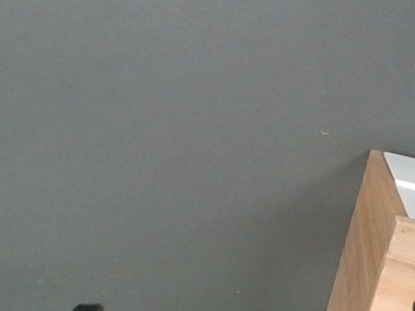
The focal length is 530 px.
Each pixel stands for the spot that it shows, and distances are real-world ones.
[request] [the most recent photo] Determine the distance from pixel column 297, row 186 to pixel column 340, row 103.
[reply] Somewhere around 109 millimetres.
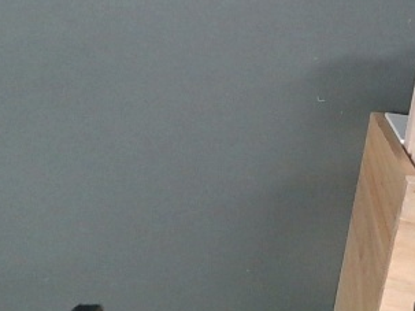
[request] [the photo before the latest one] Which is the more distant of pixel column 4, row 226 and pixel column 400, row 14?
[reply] My answer is pixel column 4, row 226.
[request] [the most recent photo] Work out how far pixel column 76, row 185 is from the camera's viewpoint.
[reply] Around 643 millimetres.
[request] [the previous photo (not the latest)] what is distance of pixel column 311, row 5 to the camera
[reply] Roughly 554 millimetres.
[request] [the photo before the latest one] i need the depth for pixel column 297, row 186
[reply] Around 609 millimetres.
